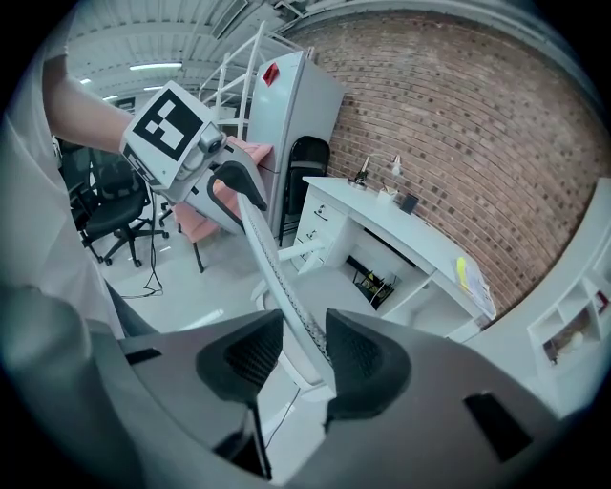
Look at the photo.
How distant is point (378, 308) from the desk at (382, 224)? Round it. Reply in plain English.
That's roughly 79 cm.
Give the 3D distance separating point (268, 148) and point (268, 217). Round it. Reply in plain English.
My estimate is 56 cm.
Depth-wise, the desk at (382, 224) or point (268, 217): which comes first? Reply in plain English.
Pretty sure it's the desk at (382, 224).
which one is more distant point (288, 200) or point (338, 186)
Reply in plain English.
That's point (288, 200).
